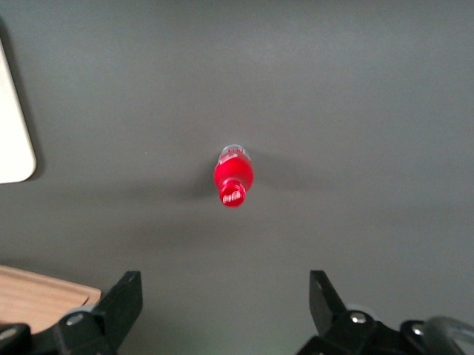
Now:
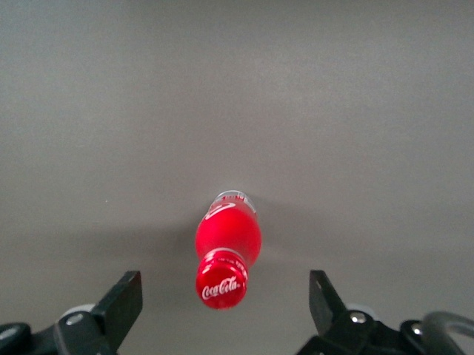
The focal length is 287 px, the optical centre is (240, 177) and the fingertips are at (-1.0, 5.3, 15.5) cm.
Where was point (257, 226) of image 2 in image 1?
[251, 168]
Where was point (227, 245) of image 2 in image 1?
[234, 177]
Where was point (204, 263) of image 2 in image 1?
[223, 185]
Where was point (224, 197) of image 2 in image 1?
[229, 150]
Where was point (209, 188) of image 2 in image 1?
[217, 144]
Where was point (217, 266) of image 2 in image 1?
[229, 187]
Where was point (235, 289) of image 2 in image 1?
[239, 198]
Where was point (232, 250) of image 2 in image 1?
[237, 179]
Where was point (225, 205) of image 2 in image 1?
[231, 155]
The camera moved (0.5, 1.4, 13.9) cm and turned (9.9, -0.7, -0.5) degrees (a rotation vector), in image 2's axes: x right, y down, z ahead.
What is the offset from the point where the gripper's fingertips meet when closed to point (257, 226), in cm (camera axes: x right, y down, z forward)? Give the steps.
Same point in image 1: (251, 168)
Lens distortion: small
Corrected for the turn = (251, 168) rotated by (-9.9, 0.7, 0.5) degrees = (255, 218)
Shift in y = 218 − 226 = -8 px, too small to triangulate
Depth ≈ 22.6 cm
Right of the camera = (x − centre x) × depth / focal length = (257 − 240) × 22.6 / 287 = 1.3 cm
Down from the camera = (y − centre y) × depth / focal length = (226 − 177) × 22.6 / 287 = 3.9 cm
Offset = (right, down, depth) − fingertips = (1.3, 3.9, 22.6) − (-1.0, 5.3, 15.5) = (2.3, -1.4, 7.1) cm
Between the fingers? no
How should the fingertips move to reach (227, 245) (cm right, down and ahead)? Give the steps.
Same point in image 1: (234, 177)
Lens distortion: small
Corrected for the turn = (234, 177) rotated by (-9.9, 0.7, 0.5) degrees = (237, 227)
Shift in y = 227 − 245 = -18 px
Pixels from centre = 227 − 177 = 50 px
Depth = (focal length × move down − pixels from centre × move ahead) / shift = (287 × 1.4 − 50 × 13.9) / (-18) = (401.8 − 695) / (-18) = -293.2 / (-18) = 16.3 cm
Right of the camera = (x − centre x) × depth / focal length = (227 − 240) × 16.3 / 287 = -0.7 cm
Down from the camera = (y − centre y) × depth / focal length = (245 − 177) × 16.3 / 287 = 3.9 cm
Offset = (right, down, depth) − fingertips = (-0.7, 3.9, 16.3) − (-1.0, 5.3, 15.5) = (0.3, -1.4, 0.8) cm
Between the fingers? maybe
